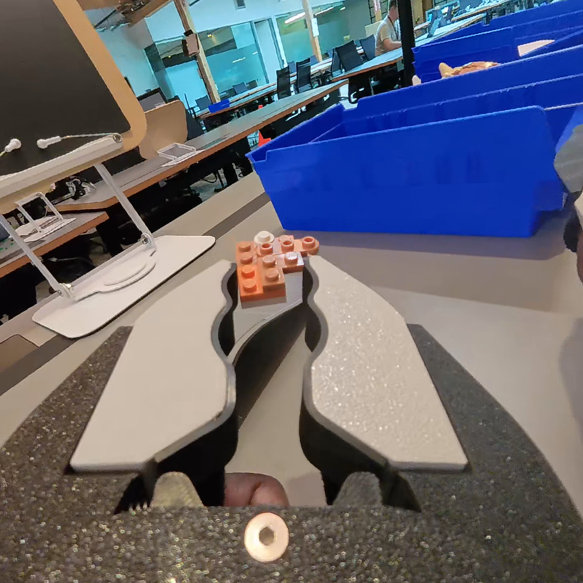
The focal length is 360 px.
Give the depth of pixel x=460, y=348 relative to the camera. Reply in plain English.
Looking through the camera, pixel x=460, y=348 is about 9.0 inches away.

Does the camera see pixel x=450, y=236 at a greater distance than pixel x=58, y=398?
Yes.

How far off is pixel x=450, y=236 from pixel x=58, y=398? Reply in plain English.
Going straight from pixel x=58, y=398 to pixel x=450, y=236 covers 13.2 inches.

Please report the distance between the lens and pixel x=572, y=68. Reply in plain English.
The range from the camera to pixel x=572, y=68 is 14.8 inches.

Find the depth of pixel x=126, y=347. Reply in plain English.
The distance from the camera to pixel x=126, y=347 is 3.4 inches.

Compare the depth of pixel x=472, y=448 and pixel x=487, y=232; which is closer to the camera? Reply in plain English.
Between pixel x=472, y=448 and pixel x=487, y=232, the one more in the foreground is pixel x=472, y=448.

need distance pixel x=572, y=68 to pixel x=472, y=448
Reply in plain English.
From pixel x=572, y=68 to pixel x=472, y=448 it is 18.3 inches.

